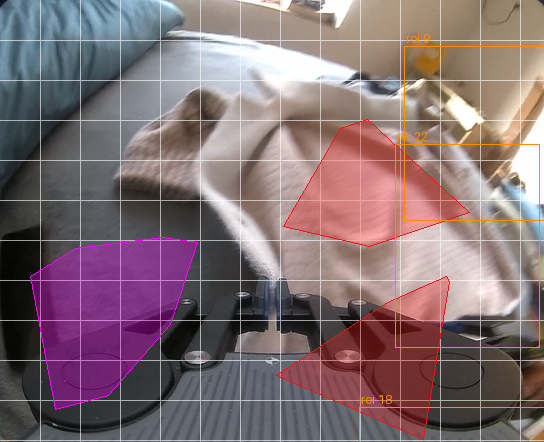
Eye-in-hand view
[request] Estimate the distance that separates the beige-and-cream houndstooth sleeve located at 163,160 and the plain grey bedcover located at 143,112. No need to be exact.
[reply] 148 millimeters
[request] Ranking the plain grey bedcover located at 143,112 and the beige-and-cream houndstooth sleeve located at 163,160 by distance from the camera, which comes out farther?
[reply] the plain grey bedcover
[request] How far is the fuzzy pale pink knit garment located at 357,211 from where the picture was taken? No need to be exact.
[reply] 357 millimeters
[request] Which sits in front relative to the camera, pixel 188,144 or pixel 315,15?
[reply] pixel 188,144
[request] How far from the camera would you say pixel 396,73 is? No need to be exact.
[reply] 1605 millimeters
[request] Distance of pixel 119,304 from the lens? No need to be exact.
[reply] 200 millimeters
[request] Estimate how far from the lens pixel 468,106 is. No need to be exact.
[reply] 1186 millimeters
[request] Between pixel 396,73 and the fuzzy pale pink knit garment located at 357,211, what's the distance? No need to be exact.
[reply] 1925 millimeters
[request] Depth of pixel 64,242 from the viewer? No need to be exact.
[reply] 206 millimeters
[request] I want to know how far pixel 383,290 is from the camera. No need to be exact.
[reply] 290 millimeters
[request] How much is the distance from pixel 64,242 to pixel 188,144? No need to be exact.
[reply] 207 millimeters
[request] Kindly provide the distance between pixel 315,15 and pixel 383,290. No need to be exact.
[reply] 1830 millimeters
